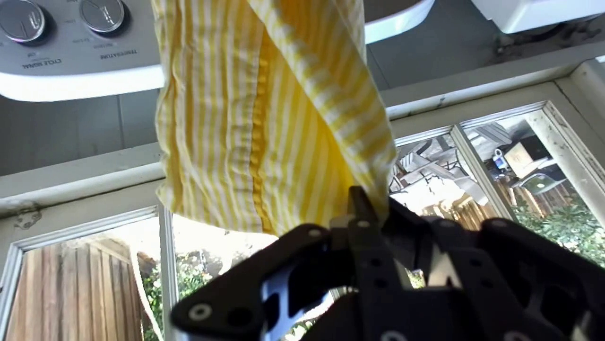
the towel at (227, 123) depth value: 7.6 in.
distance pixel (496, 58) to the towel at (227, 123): 34.0 in.
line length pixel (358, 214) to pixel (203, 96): 4.4 in.
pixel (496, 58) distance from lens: 33.2 in.
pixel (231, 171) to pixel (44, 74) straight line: 14.9 in.
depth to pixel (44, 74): 16.6 in.
